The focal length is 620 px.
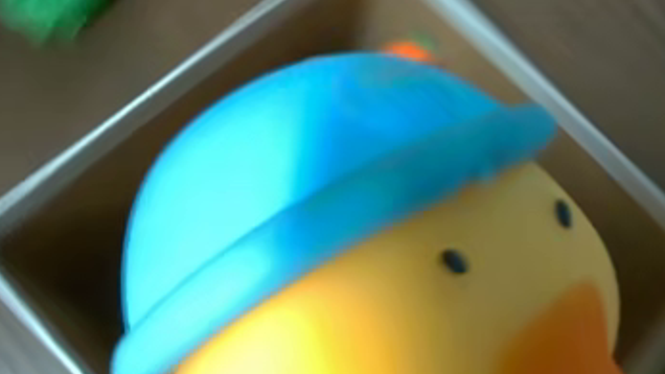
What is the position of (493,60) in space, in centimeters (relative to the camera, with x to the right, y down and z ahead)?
(6.2, -4.8, 23.7)

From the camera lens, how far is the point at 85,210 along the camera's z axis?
0.749 ft

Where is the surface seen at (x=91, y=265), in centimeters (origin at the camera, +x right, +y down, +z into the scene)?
(-10.0, 3.3, 26.7)

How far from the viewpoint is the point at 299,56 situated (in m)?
0.262

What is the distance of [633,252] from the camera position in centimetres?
23.9

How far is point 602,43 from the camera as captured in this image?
14.04 inches

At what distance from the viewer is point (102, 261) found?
271 mm

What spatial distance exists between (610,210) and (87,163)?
0.191m

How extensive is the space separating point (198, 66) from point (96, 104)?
0.118 meters

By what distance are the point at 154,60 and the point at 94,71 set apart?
29 millimetres

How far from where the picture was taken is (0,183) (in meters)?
0.307

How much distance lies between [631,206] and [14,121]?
284 mm

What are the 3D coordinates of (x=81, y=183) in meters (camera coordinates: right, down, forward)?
(-0.082, -0.001, 0.214)

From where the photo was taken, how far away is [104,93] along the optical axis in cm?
32.5

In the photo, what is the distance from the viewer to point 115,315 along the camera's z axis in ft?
0.916

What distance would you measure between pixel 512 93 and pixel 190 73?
0.391ft

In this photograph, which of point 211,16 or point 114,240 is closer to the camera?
point 114,240

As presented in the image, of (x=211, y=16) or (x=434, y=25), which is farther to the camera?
(x=211, y=16)

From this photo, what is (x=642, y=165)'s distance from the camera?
334 millimetres

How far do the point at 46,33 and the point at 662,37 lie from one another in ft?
1.106
